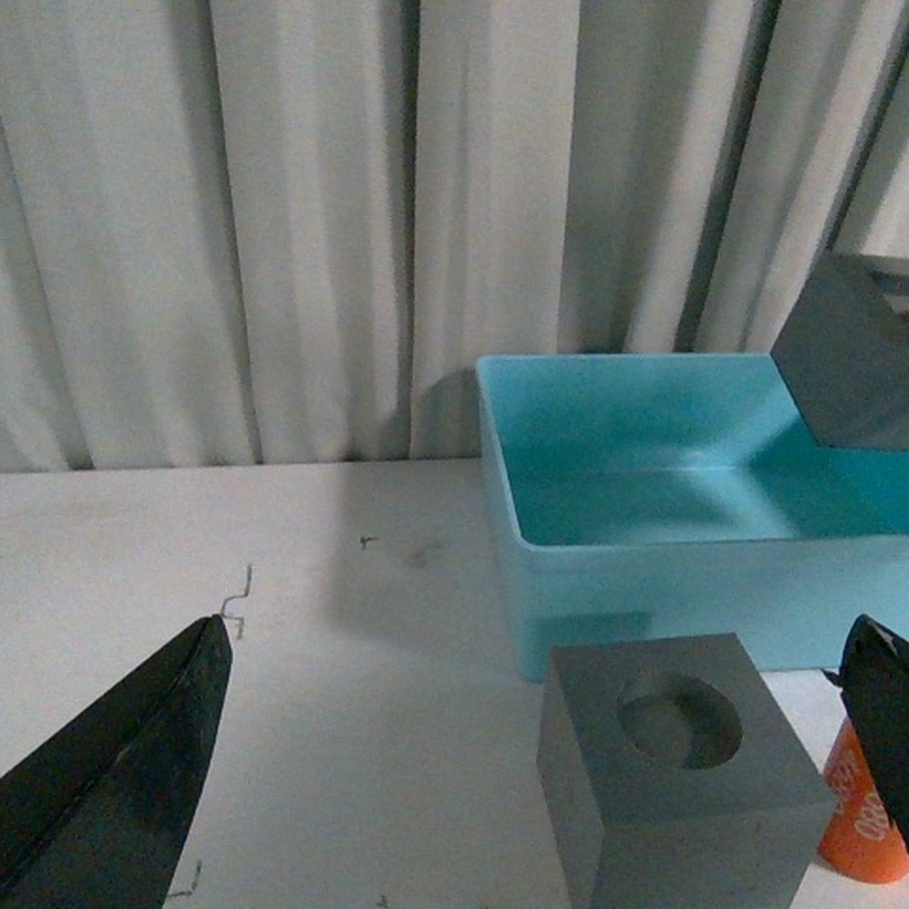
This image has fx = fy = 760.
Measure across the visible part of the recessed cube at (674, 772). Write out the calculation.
Real span ≈ 11.9 cm
Opposite edges: (542, 777), (815, 768)
Span in pixels = sqrt((815 - 542)^2 + (777 - 768)^2) = 273 px
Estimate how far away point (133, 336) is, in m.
0.54
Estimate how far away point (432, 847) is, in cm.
34.6
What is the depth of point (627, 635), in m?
0.41
